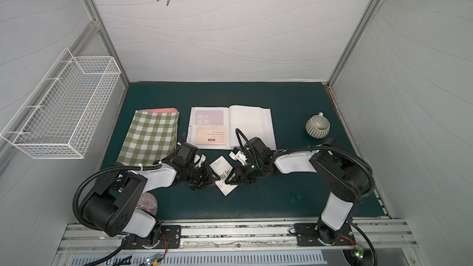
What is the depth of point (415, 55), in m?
0.74
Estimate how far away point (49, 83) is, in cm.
68.1
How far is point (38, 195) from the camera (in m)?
0.65
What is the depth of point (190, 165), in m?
0.76
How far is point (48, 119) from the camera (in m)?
0.66
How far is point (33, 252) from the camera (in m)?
0.64
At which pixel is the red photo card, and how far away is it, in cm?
(202, 117), 106.6 cm
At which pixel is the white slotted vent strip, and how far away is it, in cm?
(311, 257), 71.8 cm
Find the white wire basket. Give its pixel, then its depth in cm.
(59, 119), 69.1 cm
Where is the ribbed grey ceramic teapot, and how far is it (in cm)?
(318, 126), 103.7 cm
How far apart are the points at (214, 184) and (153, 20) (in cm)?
76.4
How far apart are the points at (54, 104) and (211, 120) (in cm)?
62.0
